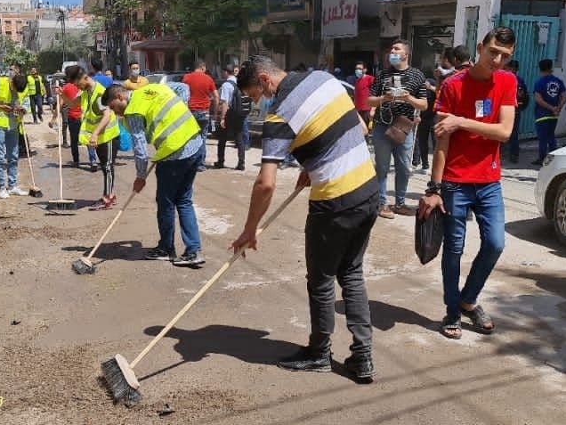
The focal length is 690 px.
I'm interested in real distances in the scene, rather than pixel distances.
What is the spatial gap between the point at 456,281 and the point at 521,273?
5.70ft

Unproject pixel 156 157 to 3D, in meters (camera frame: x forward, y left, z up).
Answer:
(5.89, 1.09, 0.47)

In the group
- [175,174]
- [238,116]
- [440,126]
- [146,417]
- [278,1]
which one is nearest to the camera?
[146,417]

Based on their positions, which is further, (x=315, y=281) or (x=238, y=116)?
(x=238, y=116)

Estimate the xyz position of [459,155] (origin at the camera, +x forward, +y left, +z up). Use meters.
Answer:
(4.32, -1.08, 0.35)

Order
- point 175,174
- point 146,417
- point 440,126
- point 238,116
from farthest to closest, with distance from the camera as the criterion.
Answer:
point 238,116
point 175,174
point 440,126
point 146,417

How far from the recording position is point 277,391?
3727 mm

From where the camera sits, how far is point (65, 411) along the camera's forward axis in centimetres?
354

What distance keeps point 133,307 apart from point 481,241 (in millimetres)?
2500

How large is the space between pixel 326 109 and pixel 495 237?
154 centimetres

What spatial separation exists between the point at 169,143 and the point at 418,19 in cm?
1490

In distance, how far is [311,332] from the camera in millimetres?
3978

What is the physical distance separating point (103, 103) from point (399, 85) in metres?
3.04

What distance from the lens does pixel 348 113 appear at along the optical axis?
12.0 feet

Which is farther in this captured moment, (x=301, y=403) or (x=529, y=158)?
(x=529, y=158)

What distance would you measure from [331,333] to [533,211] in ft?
17.6

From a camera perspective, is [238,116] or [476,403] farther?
[238,116]

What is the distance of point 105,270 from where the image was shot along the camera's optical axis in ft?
19.6

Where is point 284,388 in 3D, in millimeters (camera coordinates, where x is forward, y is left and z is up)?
(3764, -5, -953)

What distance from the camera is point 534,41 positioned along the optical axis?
13.8 meters

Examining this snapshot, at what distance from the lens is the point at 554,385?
386cm

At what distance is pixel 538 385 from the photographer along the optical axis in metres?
3.86

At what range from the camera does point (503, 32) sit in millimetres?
4110
